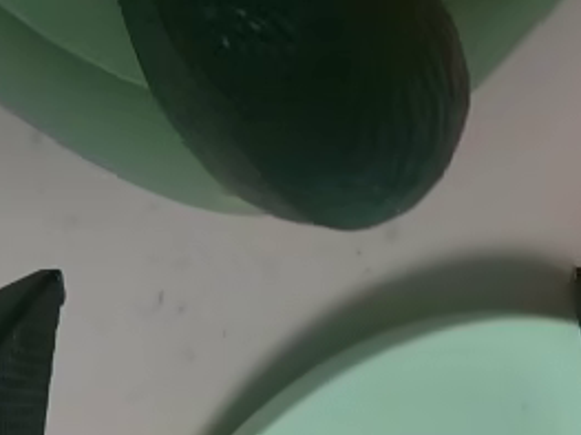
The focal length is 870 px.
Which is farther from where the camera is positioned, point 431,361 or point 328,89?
point 431,361

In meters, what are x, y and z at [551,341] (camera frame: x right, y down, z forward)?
(0.081, 0.039, 0.274)

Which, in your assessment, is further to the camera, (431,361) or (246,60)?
(431,361)

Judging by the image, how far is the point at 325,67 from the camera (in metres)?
0.161

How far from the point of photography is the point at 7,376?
100 mm

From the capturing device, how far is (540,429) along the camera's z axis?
0.301 metres

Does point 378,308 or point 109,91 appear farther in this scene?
point 378,308

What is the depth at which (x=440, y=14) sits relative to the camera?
17.3cm

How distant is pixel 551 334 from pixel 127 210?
0.453 feet

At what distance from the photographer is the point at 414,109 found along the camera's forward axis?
169 millimetres

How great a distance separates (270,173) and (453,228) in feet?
0.327

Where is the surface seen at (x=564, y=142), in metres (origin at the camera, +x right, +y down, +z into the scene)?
(0.080, -0.022, 0.260)

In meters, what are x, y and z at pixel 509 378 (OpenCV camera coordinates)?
(0.070, 0.052, 0.282)

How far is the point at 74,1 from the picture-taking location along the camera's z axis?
0.625 ft

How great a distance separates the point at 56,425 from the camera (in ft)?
0.763

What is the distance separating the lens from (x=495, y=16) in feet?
0.761

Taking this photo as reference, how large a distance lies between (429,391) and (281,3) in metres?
0.155

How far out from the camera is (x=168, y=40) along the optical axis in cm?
16.2

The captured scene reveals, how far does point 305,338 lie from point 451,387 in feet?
0.180

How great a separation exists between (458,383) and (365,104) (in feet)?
0.452
